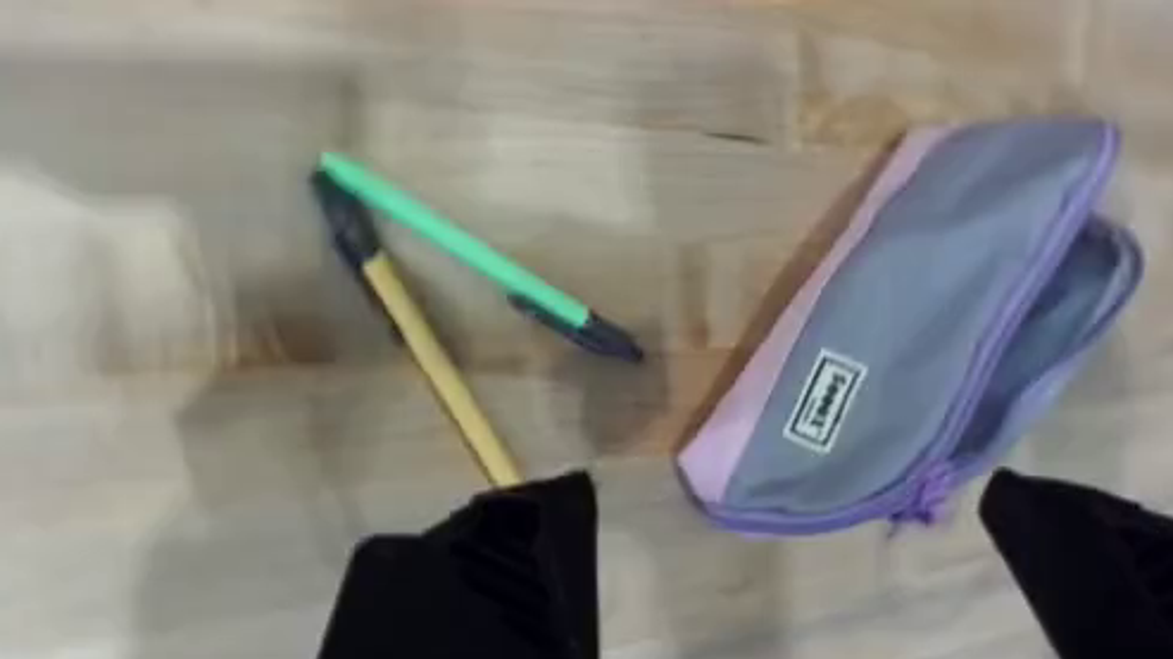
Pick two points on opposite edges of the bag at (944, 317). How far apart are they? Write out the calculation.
Physical size: about 21.5 cm
Opposite edges: (789, 534), (1088, 118)
Size in the image = sqrt((1088 - 789)^2 + (534 - 118)^2) = 512 px
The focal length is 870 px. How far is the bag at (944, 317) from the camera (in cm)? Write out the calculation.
Depth = focal length * physical size / size in the image = 870 * 21.5 / 512 = 36.5 cm
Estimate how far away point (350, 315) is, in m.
0.308
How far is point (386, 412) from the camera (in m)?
0.322
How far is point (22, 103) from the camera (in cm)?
25.1
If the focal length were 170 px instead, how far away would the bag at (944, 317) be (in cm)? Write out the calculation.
Depth = focal length * physical size / size in the image = 170 * 21.5 / 512 = 7.1 cm
